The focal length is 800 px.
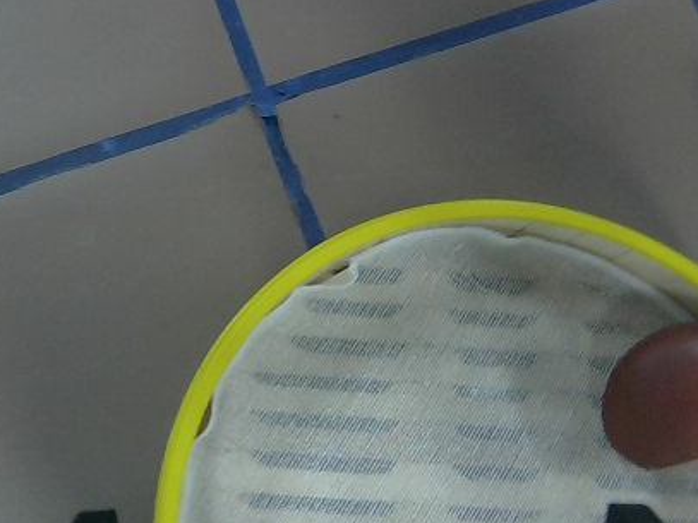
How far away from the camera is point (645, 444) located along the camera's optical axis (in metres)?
0.29

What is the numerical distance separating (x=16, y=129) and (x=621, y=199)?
0.30m

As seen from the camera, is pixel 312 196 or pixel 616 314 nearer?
pixel 616 314

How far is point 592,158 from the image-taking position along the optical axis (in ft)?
1.34

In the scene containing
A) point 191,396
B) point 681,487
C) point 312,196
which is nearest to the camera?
point 191,396

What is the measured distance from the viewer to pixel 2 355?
353 millimetres

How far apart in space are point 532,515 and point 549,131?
0.19m

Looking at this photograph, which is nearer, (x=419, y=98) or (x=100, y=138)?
(x=100, y=138)

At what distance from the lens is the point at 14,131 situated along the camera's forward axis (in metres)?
0.37

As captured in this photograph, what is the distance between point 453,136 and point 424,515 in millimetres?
184

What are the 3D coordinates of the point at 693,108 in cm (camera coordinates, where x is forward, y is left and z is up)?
(42.2, -17.7, 7.9)

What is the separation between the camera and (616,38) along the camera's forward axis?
1.393 ft

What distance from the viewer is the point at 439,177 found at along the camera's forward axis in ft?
1.30

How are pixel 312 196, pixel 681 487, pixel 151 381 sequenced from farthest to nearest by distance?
pixel 312 196 → pixel 151 381 → pixel 681 487

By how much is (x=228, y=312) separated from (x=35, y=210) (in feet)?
0.34

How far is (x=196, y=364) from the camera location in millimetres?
364

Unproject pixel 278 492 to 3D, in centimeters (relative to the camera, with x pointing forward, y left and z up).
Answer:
(32.0, 2.8, -9.3)

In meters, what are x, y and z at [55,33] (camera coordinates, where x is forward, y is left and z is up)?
(0.385, 0.146, 0.114)

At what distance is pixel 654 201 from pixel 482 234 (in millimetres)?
139

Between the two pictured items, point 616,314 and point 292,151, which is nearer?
point 616,314

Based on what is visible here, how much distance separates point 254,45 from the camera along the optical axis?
398 mm

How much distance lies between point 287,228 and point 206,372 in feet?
0.37

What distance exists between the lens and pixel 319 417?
12.85 inches
